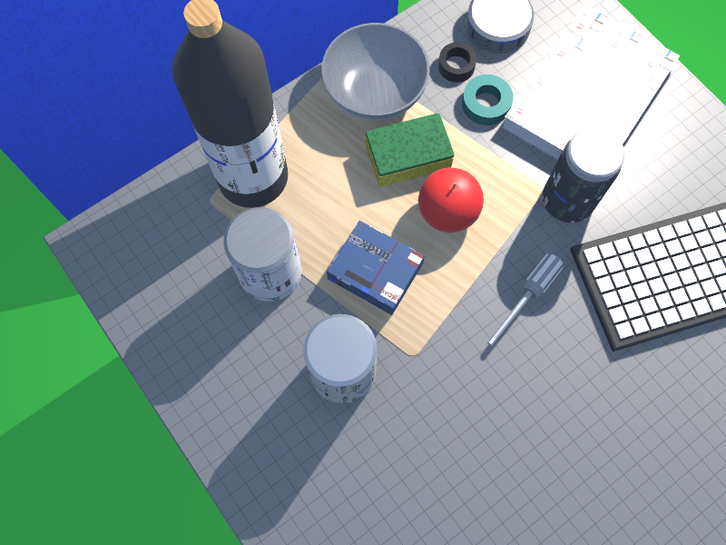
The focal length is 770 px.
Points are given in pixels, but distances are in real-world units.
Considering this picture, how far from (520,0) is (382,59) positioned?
0.635 feet

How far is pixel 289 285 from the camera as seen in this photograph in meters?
0.865

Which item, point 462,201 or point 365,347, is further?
point 462,201

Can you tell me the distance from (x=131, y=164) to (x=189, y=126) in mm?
134

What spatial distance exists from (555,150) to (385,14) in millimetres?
812

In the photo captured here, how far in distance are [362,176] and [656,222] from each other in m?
0.356

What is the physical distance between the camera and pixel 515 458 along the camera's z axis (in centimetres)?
83.4

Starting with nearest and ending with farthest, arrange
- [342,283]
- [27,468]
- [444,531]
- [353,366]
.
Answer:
[353,366]
[444,531]
[342,283]
[27,468]

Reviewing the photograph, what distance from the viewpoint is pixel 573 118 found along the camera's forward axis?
0.938m

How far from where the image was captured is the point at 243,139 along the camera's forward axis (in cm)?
77.7

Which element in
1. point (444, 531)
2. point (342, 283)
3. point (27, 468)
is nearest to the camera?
point (444, 531)

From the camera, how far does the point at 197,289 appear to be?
0.899 metres

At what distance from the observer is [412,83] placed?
38.26 inches

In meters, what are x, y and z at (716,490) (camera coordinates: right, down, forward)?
(0.380, 0.234, 0.822)

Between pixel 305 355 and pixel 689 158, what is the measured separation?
549mm

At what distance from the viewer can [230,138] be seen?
0.770m

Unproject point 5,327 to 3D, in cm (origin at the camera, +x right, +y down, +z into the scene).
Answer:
(-85.6, 13.2, 183.3)

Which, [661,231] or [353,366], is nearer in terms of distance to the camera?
[353,366]

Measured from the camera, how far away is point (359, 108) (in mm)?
970

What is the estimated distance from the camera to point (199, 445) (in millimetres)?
840

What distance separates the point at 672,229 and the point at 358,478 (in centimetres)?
46.6

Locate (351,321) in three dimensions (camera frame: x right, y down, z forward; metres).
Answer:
(-0.011, 0.049, 0.771)
